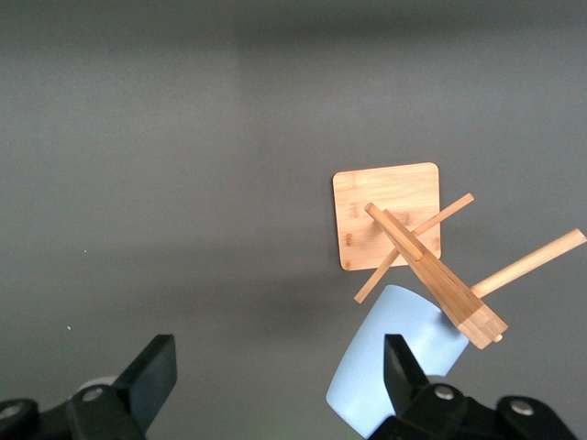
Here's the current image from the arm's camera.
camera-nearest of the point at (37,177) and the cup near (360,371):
The cup near (360,371).
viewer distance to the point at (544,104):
21 inches.
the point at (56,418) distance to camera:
4 inches.
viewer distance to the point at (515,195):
22 inches.
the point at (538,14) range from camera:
20 inches.
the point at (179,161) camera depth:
22 inches.
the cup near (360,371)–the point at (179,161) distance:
17 inches.
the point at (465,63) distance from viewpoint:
20 inches.
